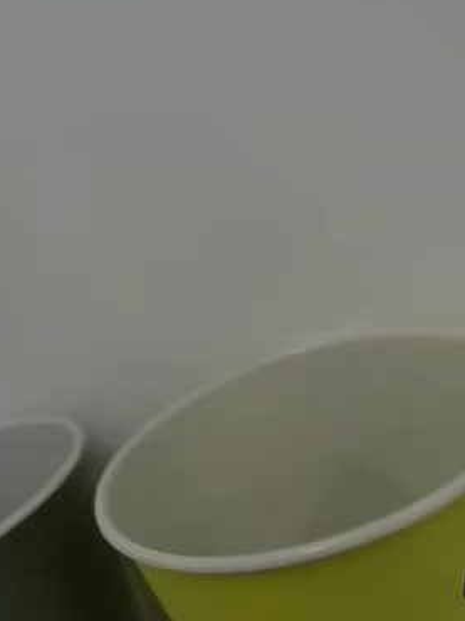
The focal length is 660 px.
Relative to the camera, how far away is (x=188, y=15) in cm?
36.4

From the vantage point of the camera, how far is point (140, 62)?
37.7 centimetres

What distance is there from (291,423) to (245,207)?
0.432 feet

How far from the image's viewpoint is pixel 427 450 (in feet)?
1.198

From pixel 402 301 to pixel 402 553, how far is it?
189mm

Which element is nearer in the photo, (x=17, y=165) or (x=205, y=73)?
(x=205, y=73)

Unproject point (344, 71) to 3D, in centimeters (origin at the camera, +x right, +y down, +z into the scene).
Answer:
(5.8, -12.2, 35.3)

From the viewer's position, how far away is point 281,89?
1.191 ft

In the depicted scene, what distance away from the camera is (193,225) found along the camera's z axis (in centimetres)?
39.8

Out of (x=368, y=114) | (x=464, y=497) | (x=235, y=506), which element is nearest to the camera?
(x=464, y=497)

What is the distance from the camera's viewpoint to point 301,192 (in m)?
0.376

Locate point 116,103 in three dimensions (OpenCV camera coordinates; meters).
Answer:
(-0.066, -0.117, 0.387)

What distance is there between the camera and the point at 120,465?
0.338m

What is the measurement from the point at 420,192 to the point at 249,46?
11.9 cm

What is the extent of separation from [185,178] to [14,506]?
0.243 meters

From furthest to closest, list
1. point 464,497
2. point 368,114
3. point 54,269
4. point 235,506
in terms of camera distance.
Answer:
1. point 54,269
2. point 235,506
3. point 368,114
4. point 464,497

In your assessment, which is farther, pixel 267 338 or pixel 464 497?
pixel 267 338

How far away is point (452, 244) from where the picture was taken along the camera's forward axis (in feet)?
1.196

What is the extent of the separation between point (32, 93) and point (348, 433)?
0.274m

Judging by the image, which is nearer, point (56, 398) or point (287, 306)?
point (287, 306)

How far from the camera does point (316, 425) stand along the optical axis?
1.302 feet

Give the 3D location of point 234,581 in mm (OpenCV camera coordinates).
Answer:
(1, 96, 225)

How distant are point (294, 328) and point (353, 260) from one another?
2.12 inches
